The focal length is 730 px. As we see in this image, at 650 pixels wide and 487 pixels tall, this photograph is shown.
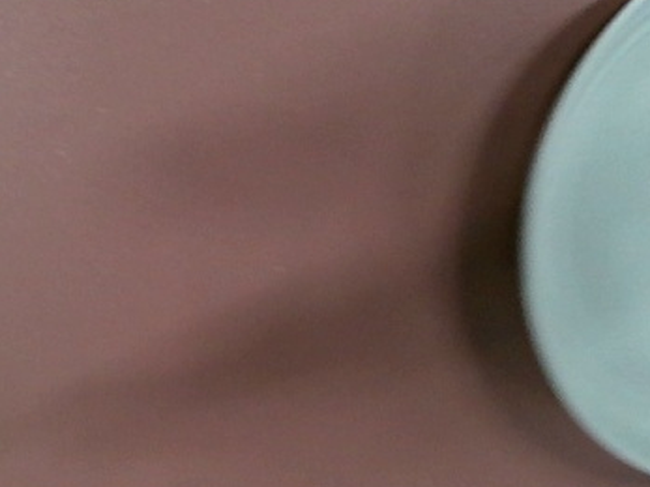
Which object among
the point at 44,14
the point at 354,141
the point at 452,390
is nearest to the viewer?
the point at 44,14

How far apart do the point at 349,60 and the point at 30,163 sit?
0.107 metres

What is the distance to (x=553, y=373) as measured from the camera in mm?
246

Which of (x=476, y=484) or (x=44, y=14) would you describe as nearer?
(x=44, y=14)

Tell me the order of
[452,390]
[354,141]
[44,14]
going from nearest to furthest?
[44,14] < [354,141] < [452,390]

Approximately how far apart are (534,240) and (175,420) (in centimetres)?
13.6

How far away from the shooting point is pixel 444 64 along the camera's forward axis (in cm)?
24.5

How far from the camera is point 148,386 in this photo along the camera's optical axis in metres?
0.245

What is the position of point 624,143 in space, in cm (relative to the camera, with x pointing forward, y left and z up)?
(26.1, -10.4, 3.5)

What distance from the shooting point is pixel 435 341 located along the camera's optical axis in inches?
10.38

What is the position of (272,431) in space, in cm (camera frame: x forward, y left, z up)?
(25.8, 1.9, -6.8)

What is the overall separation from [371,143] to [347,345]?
71 mm

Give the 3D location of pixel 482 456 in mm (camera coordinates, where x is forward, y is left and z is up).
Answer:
(277, -60, -81)

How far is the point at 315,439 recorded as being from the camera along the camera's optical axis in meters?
0.262

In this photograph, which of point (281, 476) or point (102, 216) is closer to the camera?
point (102, 216)

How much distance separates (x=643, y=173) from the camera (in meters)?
0.265

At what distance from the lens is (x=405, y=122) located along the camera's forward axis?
0.246 metres

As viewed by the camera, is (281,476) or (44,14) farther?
(281,476)

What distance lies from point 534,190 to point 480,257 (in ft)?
0.118

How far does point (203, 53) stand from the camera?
22.9 centimetres

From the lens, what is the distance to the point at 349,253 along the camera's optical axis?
251mm

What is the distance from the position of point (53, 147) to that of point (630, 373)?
22.0 cm

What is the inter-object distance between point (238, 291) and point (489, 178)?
9.5 centimetres
